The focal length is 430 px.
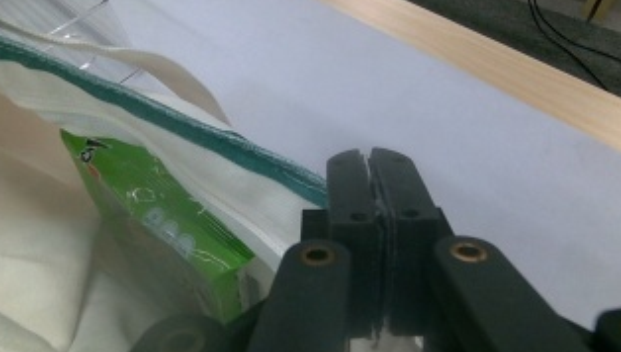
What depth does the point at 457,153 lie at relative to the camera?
0.325 meters

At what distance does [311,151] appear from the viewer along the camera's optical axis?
0.342 m

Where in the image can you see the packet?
[167, 220]

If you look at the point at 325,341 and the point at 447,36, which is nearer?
the point at 325,341

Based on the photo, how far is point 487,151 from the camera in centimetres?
32.3

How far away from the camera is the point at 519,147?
1.058 feet

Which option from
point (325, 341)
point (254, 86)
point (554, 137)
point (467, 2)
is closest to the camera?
point (325, 341)

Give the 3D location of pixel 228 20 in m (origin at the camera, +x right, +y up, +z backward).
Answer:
(-0.085, 0.163, -0.447)

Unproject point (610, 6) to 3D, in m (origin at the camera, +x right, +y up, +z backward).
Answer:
(0.989, 0.558, -1.349)

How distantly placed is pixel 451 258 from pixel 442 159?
26.8 centimetres

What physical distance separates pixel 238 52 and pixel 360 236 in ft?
1.219

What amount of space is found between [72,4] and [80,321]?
380mm

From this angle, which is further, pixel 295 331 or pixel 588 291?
pixel 588 291

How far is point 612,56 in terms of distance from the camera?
128.1 centimetres

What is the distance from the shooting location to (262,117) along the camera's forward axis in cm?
36.7

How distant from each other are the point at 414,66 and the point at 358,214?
0.328m

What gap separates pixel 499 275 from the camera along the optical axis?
0.063 meters

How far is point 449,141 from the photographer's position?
33.2 cm
